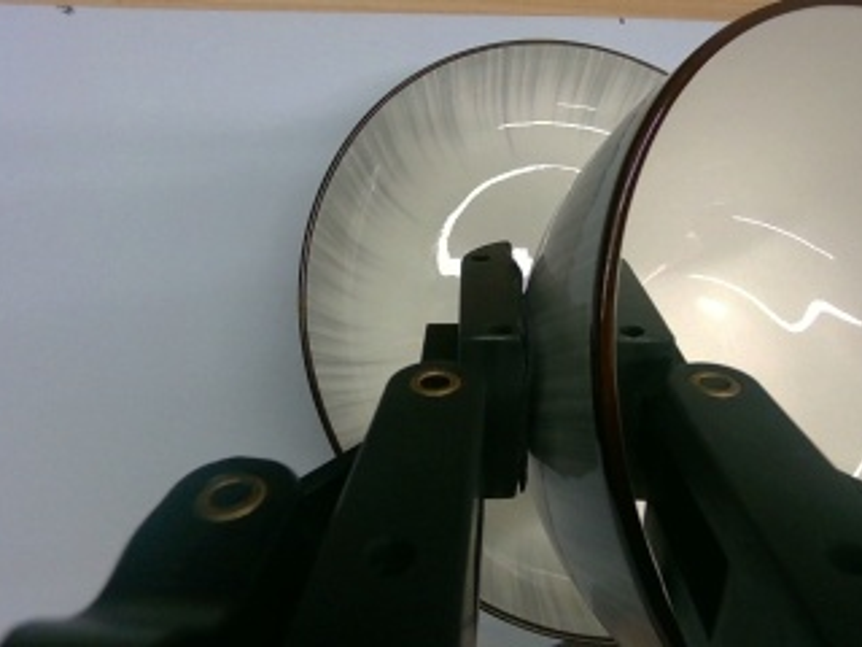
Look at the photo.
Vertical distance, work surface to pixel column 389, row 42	0 centimetres
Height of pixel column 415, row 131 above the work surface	2 centimetres
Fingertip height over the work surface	8 centimetres
